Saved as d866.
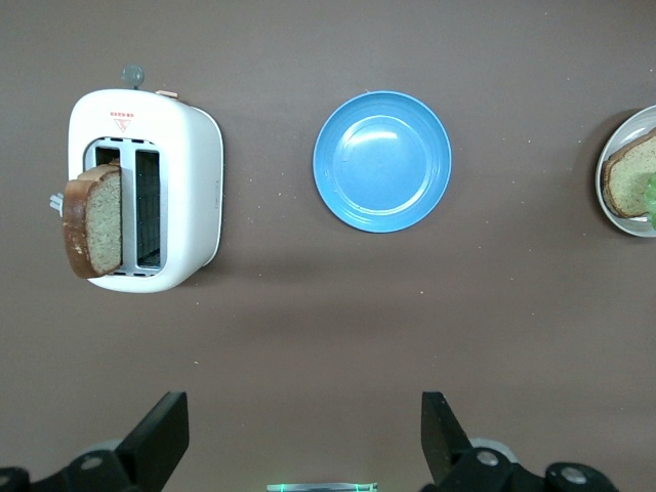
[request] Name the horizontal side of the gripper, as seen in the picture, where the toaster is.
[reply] left
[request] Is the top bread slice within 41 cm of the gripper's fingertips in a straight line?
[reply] Yes.
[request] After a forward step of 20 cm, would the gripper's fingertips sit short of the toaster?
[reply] Yes.
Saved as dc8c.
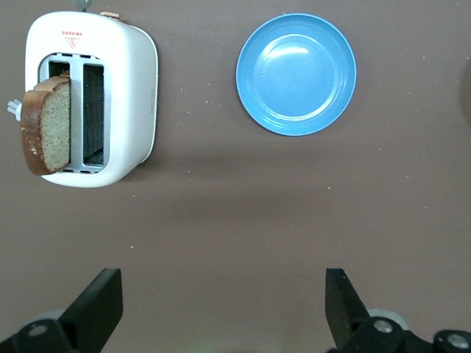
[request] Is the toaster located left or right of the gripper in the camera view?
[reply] left
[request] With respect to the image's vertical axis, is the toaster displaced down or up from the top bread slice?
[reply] up
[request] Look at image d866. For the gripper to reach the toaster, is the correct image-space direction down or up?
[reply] up
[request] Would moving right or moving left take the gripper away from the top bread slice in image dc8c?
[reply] right
